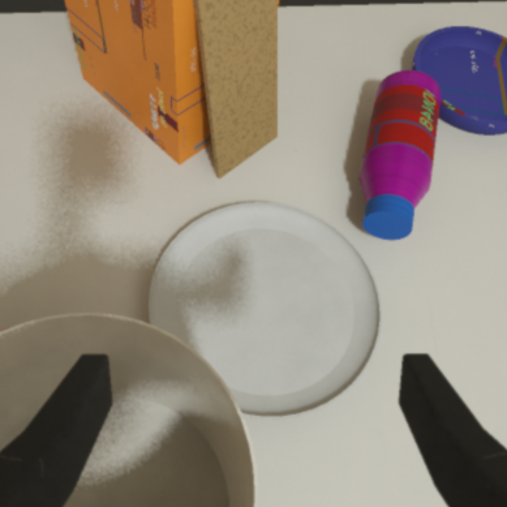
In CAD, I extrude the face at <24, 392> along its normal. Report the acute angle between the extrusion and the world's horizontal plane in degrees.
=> 1
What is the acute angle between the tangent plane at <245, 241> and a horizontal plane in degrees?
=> 0
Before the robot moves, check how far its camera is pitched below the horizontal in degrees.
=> 61
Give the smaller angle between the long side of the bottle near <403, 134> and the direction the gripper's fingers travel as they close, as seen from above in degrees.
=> 75
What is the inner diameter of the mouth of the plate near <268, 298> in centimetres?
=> 13.1
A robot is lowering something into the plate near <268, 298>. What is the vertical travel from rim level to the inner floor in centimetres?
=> 0.9
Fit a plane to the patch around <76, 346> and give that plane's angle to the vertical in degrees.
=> 0
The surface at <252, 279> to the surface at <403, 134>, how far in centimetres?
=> 13.1
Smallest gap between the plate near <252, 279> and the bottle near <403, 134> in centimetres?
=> 1.2
